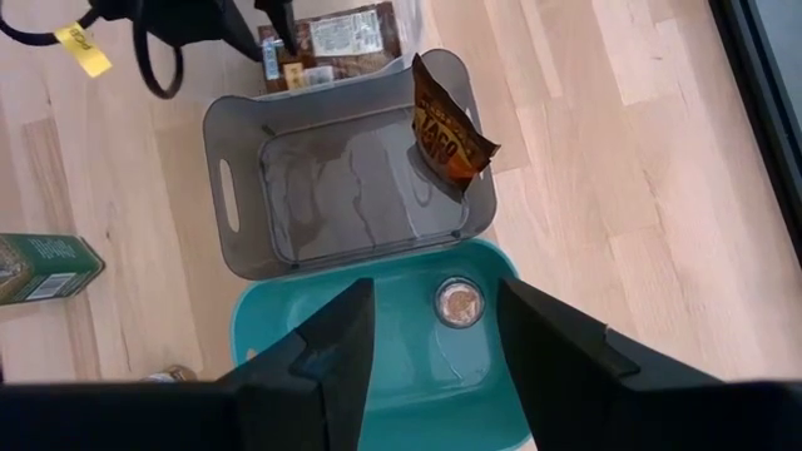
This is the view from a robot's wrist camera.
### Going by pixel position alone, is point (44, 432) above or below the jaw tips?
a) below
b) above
a) below

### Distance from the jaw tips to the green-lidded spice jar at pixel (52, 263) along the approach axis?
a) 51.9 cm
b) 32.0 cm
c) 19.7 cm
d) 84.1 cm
c) 19.7 cm

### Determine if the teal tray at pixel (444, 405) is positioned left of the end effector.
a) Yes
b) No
b) No

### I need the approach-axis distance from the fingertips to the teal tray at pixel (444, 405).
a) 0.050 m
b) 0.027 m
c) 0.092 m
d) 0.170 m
d) 0.170 m

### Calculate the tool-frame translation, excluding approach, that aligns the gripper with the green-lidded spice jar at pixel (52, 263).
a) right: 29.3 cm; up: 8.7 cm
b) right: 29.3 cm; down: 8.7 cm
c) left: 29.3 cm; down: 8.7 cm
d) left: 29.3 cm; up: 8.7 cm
c) left: 29.3 cm; down: 8.7 cm

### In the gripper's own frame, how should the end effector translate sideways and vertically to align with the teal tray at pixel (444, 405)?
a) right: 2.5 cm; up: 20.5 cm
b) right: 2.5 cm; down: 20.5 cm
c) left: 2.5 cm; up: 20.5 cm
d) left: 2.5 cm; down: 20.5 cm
b) right: 2.5 cm; down: 20.5 cm

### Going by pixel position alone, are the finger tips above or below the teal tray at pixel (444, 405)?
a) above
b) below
a) above

